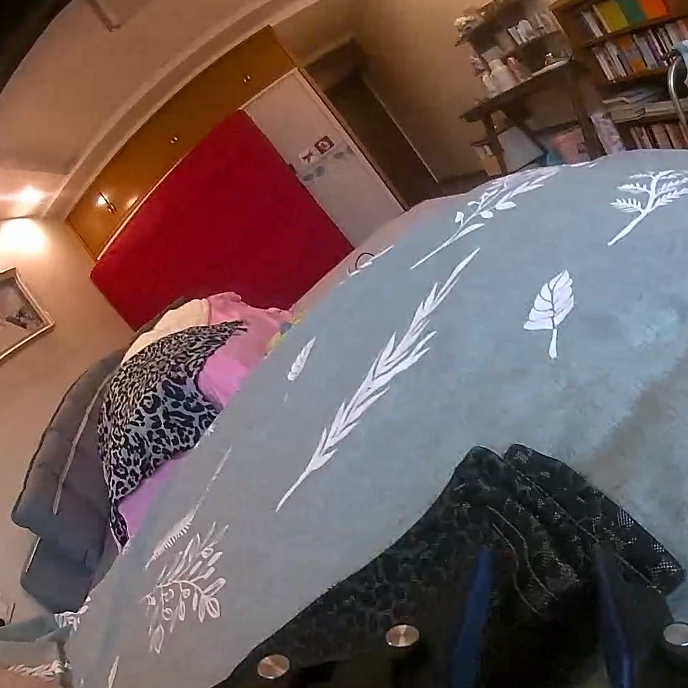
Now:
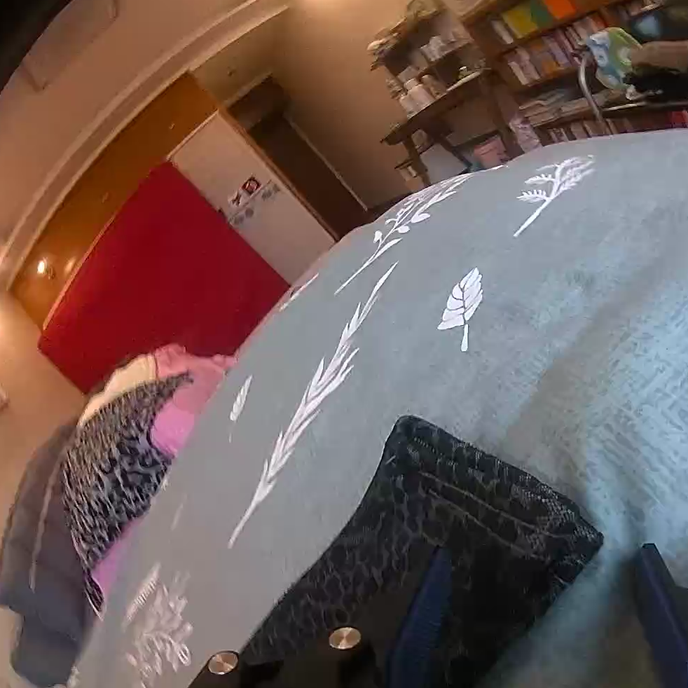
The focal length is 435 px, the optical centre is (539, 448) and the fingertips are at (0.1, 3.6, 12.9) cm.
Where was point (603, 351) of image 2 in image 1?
out of view
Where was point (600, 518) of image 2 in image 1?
[686, 553]
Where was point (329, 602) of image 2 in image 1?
[376, 608]
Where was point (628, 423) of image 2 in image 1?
out of view
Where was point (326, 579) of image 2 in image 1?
[376, 585]
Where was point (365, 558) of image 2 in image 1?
[420, 573]
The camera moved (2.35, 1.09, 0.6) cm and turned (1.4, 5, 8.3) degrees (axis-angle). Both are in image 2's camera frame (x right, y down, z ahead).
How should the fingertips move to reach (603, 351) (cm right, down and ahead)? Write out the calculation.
Same point in image 1: out of view, so can't triangulate
Estimated depth ≈ 17.9 cm
Right of the camera = (x - centre x) × depth / focal length = (603 - 539) × 17.9 / 435 = 2.6 cm
Down from the camera = (y - centre y) × depth / focal length = (351 - 448) × 17.9 / 435 = -4.0 cm
Offset = (right, down, depth) - fingertips = (2.6, -4.0, 17.9) - (0.1, 3.6, 12.9) = (2.5, -7.6, 5.0) cm
Is that point where the fingertips would close? no
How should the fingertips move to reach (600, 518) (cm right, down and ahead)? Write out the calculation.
Same point in image 1: (686, 553)
Lens distortion: too large to triangulate
Estimated depth ≈ 13.8 cm
Right of the camera = (x - centre x) × depth / focal length = (600 - 539) × 13.8 / 435 = 1.9 cm
Down from the camera = (y - centre y) × depth / focal length = (518 - 448) × 13.8 / 435 = 2.2 cm
Offset = (right, down, depth) - fingertips = (1.9, 2.2, 13.8) - (0.1, 3.6, 12.9) = (1.8, -1.4, 0.9) cm
Is that point where the fingertips would close? maybe
